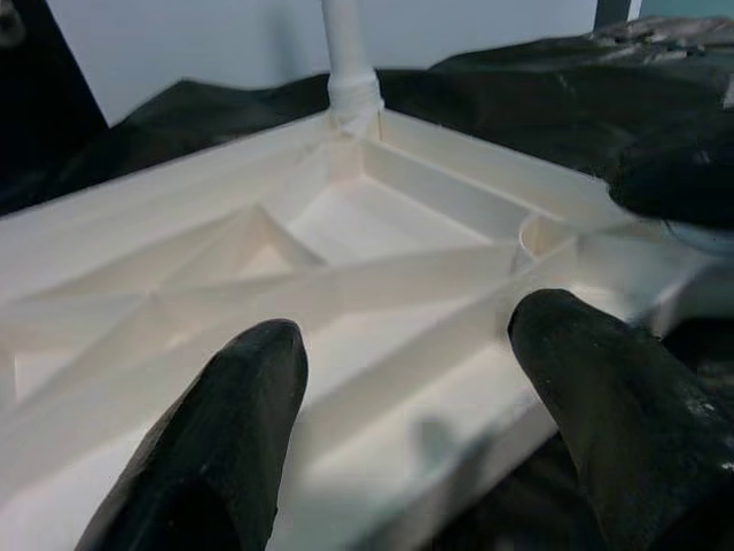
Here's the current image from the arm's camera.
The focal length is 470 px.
Looking at this photo, would you say the surface at (623, 427) is nearer to the camera than the surface at (412, 162)? Reply YES or NO. -> YES.
Does the surface at (513, 251) lie farther from the camera than the surface at (580, 347)? Reply YES or NO. -> YES.
which one is more distant the surface at (34, 406) or the surface at (553, 303) -> The surface at (34, 406).
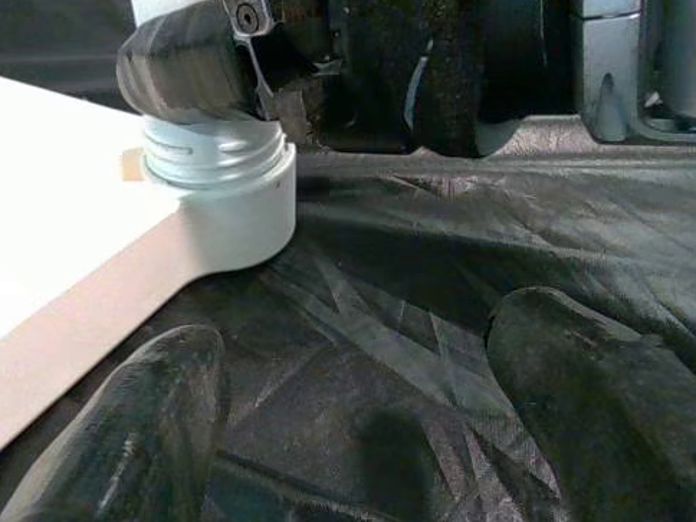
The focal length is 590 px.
Looking at this photo, would you say the surface at (604, 504) is nearer to the camera than the surface at (332, 483)? Reply YES or NO. -> YES.
Does the surface at (179, 114) lie farther from the camera than the surface at (492, 95)? Reply YES or NO. -> YES.
which one is more distant the surface at (59, 367) or the surface at (189, 368) -> The surface at (59, 367).
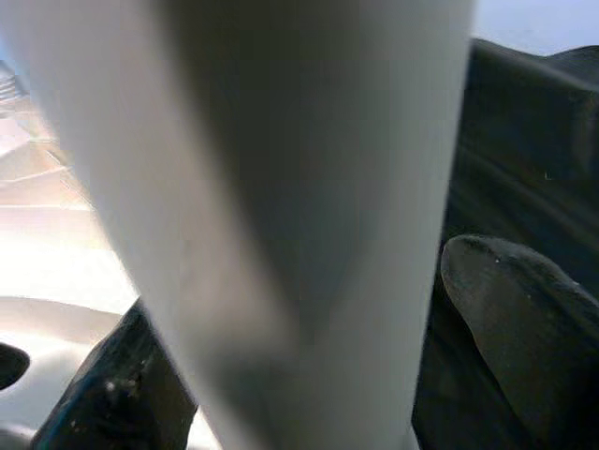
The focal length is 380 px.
Does the surface at (106, 45) lie farther from the camera than the surface at (245, 46)? Reply YES or NO. -> YES.
which one is more distant the surface at (369, 19) or the surface at (536, 272) -> The surface at (369, 19).
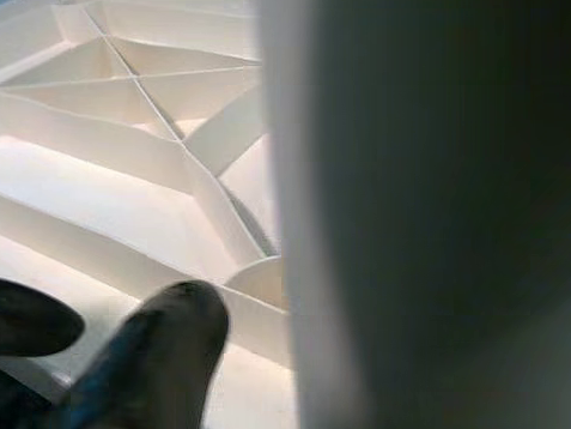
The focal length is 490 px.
Does the surface at (64, 331) lie farther from the camera than the surface at (423, 243)? Reply YES or NO. -> YES.
